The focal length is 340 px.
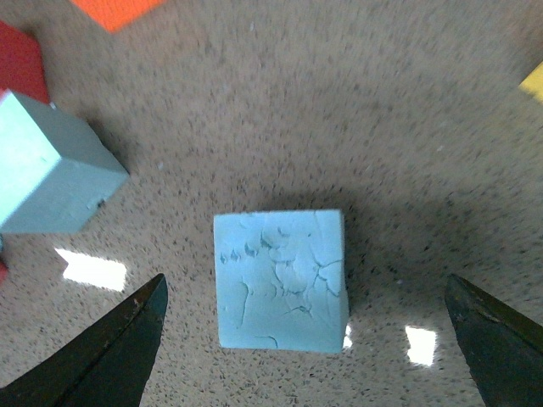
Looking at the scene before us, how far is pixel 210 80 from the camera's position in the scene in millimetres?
226

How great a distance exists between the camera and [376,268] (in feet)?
0.622

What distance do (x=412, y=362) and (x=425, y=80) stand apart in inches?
6.21

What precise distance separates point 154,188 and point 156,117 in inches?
1.97

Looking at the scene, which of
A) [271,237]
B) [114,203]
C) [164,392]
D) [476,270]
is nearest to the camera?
[271,237]

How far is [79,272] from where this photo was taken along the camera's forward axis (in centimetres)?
23.9

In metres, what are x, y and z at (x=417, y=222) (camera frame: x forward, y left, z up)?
(0.186, -0.081, -0.008)

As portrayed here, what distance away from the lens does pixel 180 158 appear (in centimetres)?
22.7

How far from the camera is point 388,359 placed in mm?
184

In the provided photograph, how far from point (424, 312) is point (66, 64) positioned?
304 mm

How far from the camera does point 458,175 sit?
0.183 metres

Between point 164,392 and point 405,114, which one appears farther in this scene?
point 164,392

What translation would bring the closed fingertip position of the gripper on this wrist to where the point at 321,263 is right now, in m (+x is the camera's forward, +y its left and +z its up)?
(0.039, -0.012, 0.000)

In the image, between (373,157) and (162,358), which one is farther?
(162,358)

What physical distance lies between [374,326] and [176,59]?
0.703ft

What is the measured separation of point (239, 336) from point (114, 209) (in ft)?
0.469

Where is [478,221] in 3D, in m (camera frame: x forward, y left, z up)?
(0.179, -0.110, -0.008)

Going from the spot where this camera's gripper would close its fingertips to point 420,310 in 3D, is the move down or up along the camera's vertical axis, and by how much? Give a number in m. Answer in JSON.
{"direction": "down", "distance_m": 0.034}

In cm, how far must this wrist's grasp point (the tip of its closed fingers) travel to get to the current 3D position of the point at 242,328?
5.7

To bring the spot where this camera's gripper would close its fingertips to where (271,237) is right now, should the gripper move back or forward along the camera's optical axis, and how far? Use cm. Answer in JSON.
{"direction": "forward", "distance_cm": 4.5}

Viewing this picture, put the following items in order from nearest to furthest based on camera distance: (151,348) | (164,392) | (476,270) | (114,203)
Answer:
1. (151,348)
2. (476,270)
3. (164,392)
4. (114,203)

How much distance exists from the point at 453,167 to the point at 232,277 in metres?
0.133

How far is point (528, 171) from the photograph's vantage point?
17.5cm

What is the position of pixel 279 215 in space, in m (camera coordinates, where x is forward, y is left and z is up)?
(0.146, -0.003, -0.004)

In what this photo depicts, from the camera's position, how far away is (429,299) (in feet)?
0.596

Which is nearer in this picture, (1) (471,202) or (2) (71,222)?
(1) (471,202)

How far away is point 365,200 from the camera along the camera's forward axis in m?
0.194
